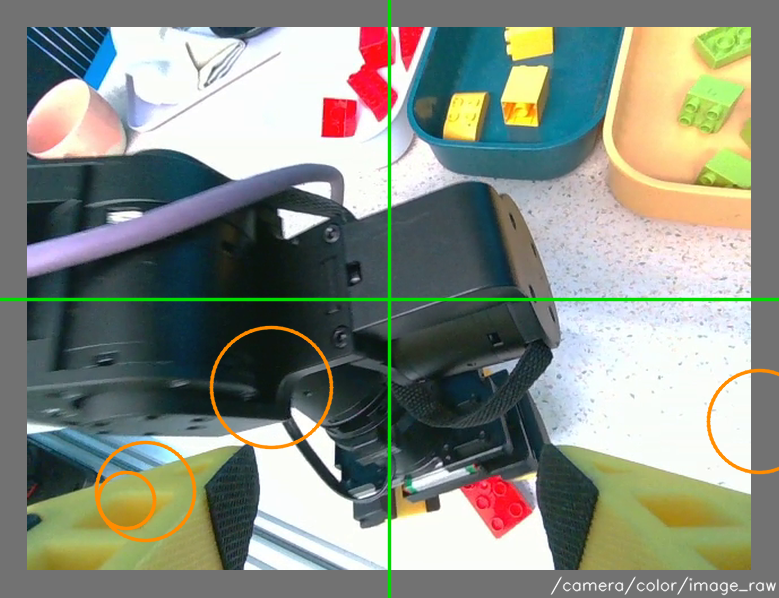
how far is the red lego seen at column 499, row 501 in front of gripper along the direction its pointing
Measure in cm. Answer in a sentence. Moving straight along its axis, the tool tip reaches the level of the red lego seen at column 499, row 501 after 14.4 centimetres.
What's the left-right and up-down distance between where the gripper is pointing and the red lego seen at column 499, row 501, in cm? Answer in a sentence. The lateral and vertical move bringing the gripper in line with the red lego seen at column 499, row 501 is 7.3 centimetres right and 18.4 centimetres down.
